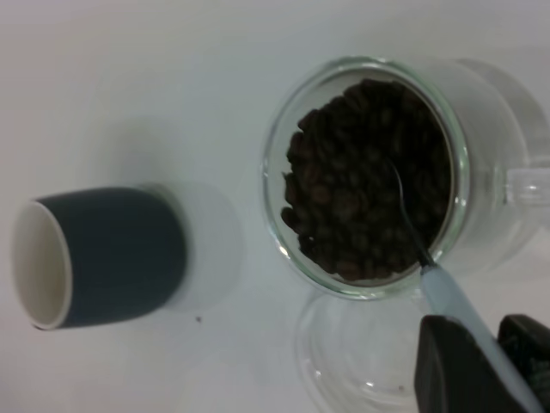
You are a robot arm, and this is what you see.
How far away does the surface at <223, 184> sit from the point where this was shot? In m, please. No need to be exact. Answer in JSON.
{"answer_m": 0.34}
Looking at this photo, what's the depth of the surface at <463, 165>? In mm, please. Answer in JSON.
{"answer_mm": 167}
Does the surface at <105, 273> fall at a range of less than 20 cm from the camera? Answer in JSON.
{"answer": false}
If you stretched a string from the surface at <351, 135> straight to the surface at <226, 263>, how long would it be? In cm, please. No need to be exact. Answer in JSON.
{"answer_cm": 17}
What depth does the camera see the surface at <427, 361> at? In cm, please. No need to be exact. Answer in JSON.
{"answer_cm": 12}
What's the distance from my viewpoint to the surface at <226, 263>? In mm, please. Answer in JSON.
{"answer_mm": 342}
